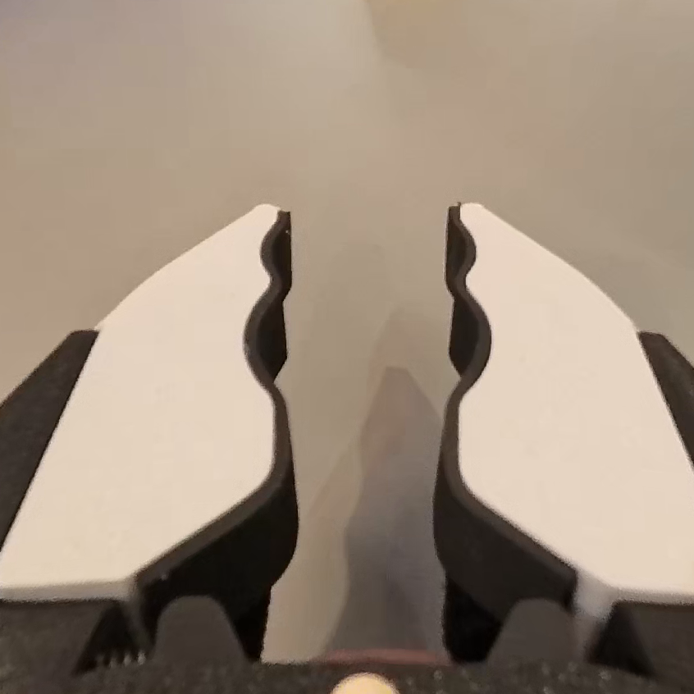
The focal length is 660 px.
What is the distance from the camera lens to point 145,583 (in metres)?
0.067

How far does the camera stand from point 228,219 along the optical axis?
0.217 m

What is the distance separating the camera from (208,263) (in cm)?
10.7

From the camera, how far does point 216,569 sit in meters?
0.072

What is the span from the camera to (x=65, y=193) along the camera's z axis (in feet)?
0.771

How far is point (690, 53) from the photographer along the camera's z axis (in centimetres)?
21.9

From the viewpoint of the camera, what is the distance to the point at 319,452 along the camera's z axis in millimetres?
172
